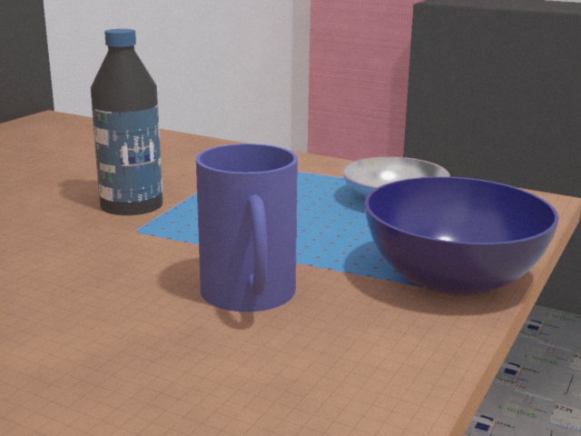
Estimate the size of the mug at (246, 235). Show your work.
Physical size ~ 13.8 cm
Edges: (246, 143), (246, 312)
Size in the image = 312 - 143 = 169 px
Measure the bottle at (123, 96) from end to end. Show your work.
Physical size ~ 18.4 cm
Edges: (118, 29), (133, 214)
Size in the image = sqrt((133 - 118)**2 + (214 - 29)**2) = 186 px
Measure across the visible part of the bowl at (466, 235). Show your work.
Physical size ~ 13.9 cm
Edges: (371, 231), (550, 240)
Size in the image = sqrt((550 - 371)**2 + (240 - 231)**2) = 179 px
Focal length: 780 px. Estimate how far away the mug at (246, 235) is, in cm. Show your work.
Distance = focal length * physical size / size in the image = 780 * 13.8 / 169 = 63.7 cm
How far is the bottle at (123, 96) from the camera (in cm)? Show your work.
Distance = focal length * physical size / size in the image = 780 * 18.4 / 186 = 77.2 cm
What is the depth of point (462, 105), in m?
2.19
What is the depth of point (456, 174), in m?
2.27
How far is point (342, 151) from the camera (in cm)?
271.8
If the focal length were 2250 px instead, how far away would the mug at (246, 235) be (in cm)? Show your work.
Distance = focal length * physical size / size in the image = 2250 * 13.8 / 169 = 183.7 cm
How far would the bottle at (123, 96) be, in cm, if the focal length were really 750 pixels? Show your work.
Distance = focal length * physical size / size in the image = 750 * 18.4 / 186 = 74.2 cm
